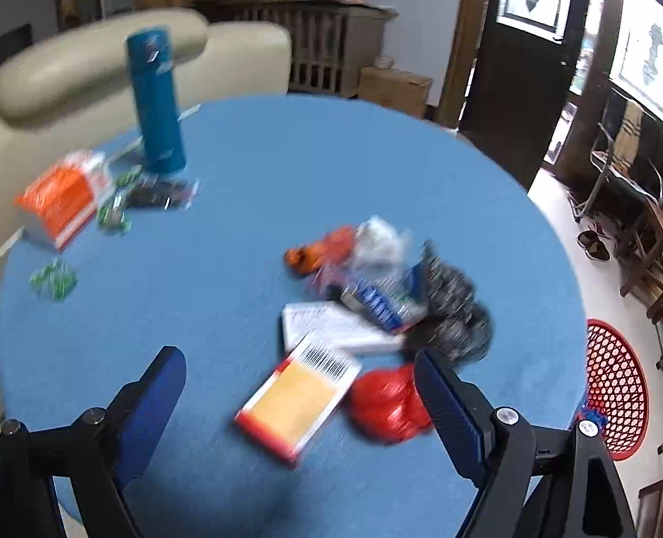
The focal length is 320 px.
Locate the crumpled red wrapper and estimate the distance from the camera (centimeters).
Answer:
(385, 404), 20.4 centimeters

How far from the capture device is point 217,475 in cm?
18.1

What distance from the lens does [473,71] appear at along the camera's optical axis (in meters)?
1.940

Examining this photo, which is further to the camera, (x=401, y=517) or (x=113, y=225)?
(x=113, y=225)

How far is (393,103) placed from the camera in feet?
6.495

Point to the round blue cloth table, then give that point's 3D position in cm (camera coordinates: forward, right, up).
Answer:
(204, 271), at (30.3, -12.6, -0.3)

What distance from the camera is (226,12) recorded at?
1.741m

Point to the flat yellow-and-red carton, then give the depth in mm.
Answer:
(296, 399), 186 mm

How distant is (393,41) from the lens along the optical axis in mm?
2016

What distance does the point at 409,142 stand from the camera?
22.26 inches

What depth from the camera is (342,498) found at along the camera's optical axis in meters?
0.182

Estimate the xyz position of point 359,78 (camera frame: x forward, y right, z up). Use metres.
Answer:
(1.959, 0.226, 1.325)

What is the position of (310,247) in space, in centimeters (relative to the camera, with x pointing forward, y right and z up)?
(30.2, -2.0, 2.0)

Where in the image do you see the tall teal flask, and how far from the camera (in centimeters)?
[156,99], 33.2 centimeters

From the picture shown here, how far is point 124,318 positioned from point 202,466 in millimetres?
157

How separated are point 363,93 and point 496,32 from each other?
1.132m

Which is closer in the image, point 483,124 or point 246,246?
point 246,246

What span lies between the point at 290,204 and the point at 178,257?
6.01 inches

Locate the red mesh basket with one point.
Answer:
(617, 391)

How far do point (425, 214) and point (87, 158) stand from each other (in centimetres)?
46.0

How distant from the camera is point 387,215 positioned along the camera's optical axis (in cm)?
39.8
